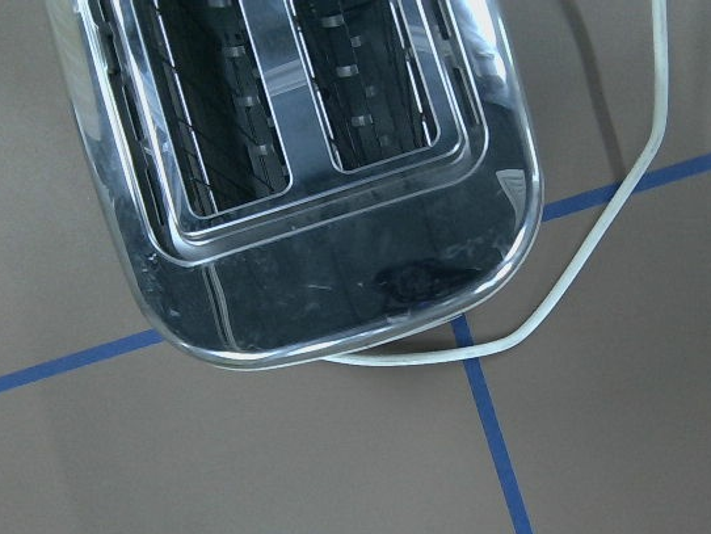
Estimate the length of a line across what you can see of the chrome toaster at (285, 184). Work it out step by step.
Real size ≈ 15.5 cm
Edges: (96, 184), (541, 184)
Apparent size = 541 − 96 = 445 px
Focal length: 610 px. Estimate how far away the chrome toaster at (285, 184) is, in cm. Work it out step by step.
Depth = focal length × real size / apparent size = 610 × 15.5 / 445 = 21.2 cm
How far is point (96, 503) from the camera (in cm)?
40.3
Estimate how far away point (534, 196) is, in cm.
20.4
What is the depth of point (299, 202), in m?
0.21
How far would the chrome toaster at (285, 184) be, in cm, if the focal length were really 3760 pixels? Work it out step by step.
Depth = focal length × real size / apparent size = 3760 × 15.5 / 445 = 131.0 cm
